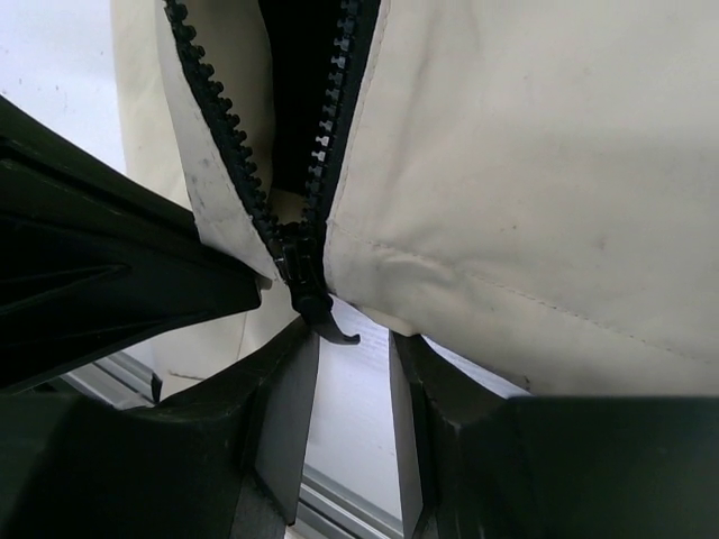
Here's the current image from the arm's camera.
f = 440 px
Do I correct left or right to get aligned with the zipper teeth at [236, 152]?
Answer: Left, no doubt.
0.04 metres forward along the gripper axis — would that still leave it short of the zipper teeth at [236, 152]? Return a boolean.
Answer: false
